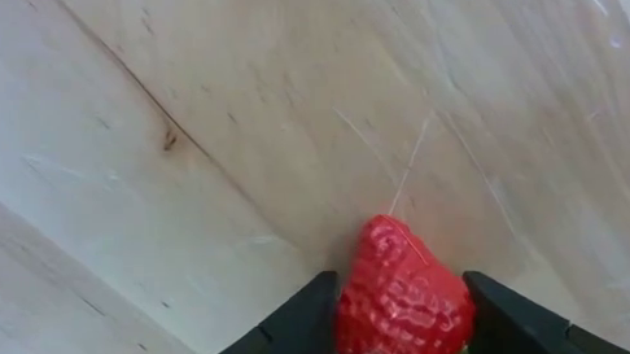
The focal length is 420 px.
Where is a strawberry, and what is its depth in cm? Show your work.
Location: (405, 305)
Edges: (345, 286), (471, 325)
Size in pixels = √((471 - 345)² + (325 - 286)²) = 132 px
True size ≈ 2.9 cm
Depth = focal length × true size / size in pixels = 420 × 2.9 / 132 = 9.2 cm
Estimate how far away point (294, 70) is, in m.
0.091
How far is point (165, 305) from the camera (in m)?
0.111
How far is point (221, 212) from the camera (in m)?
0.102
